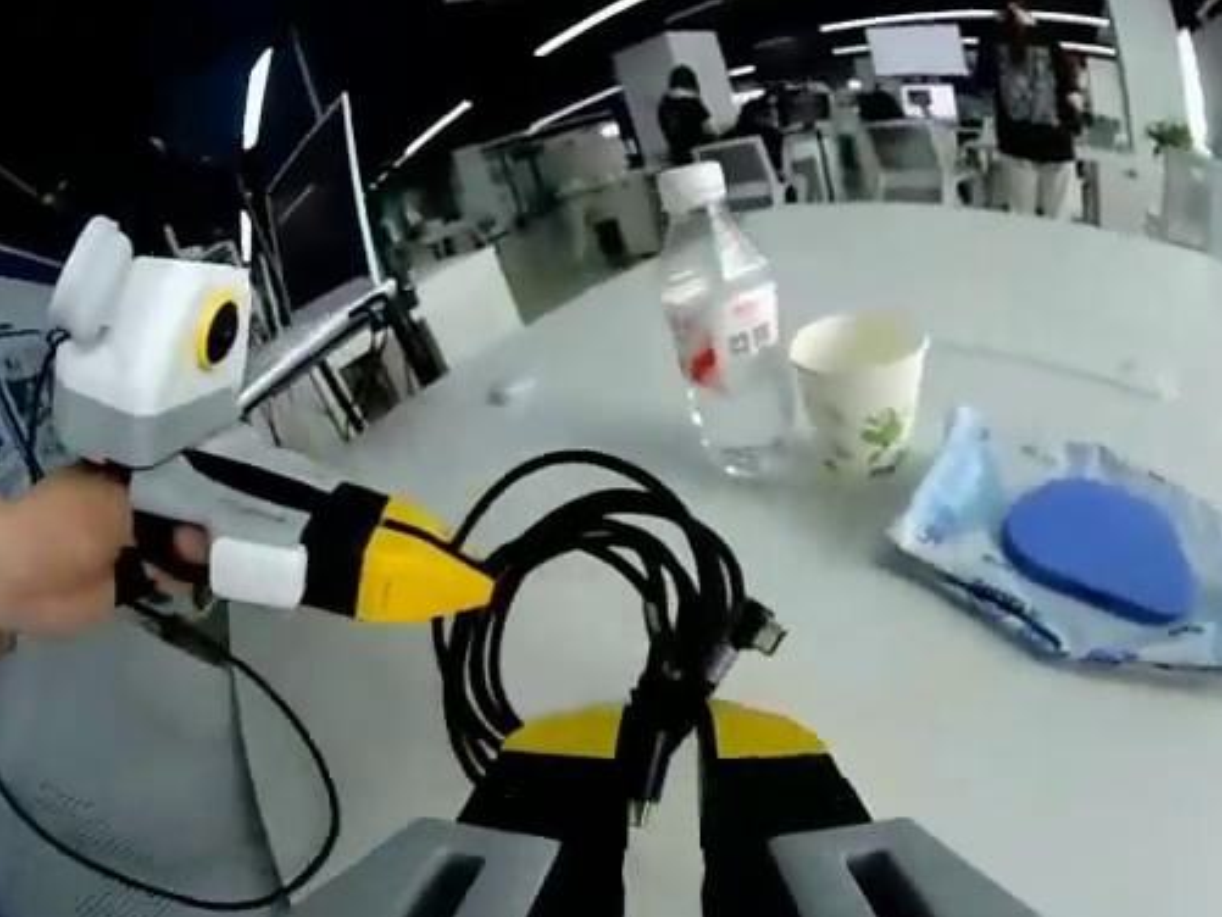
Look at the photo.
Want the cup farther from the image centre? Push it from which side, left or right?
=> Left
Counting pixel columns from the left edge, does the cup come after the middle column?
=> Yes
